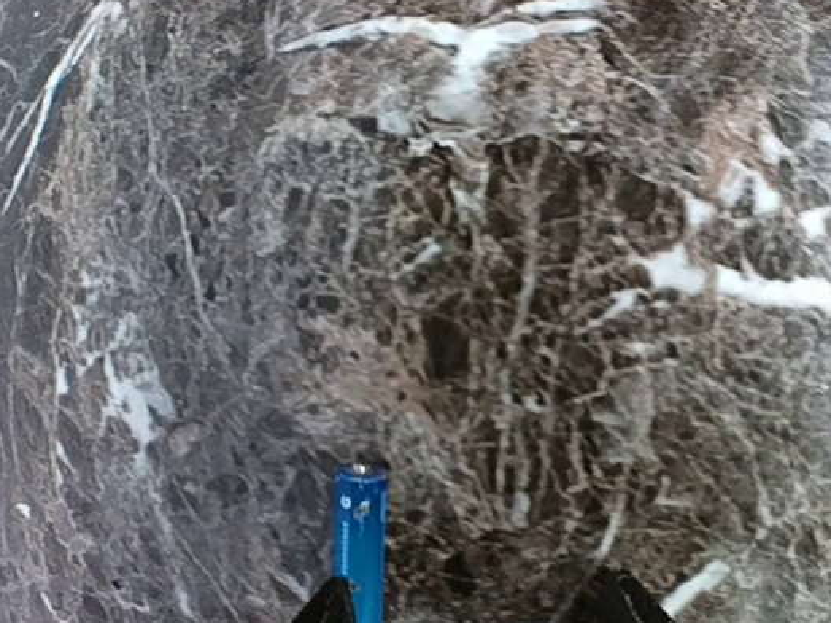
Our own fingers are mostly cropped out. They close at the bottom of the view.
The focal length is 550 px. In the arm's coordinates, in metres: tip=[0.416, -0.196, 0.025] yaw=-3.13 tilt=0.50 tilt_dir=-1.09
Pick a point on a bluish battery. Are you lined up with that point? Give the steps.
Bluish battery: pixel (359, 557)
Going straight down, the gripper lands at: (489, 581)
Error right in the picture: about -0.026 m
Error up in the picture: about 0.005 m
Picture right, in the arm's axes = (cos(yaw), sin(yaw)) = (cos(-3.13), sin(-3.13)) = (-1.000, -0.012)
Picture up, in the arm's axes = (-sin(yaw), cos(yaw)) = (0.012, -1.000)
Move = error right * picture right + error up * picture up = -0.026 * (-1.000, -0.012) + 0.005 * (0.012, -1.000) = (0.026, -0.005) m
Target = tip + move = (0.416, -0.196) + (0.026, -0.005) = (0.442, -0.201) m
Length of the move = sqrt(0.026^2 + (-0.005)^2) = 0.026 m
Lined up (within 0.02 m)? 0.026 >= 0.02, so no
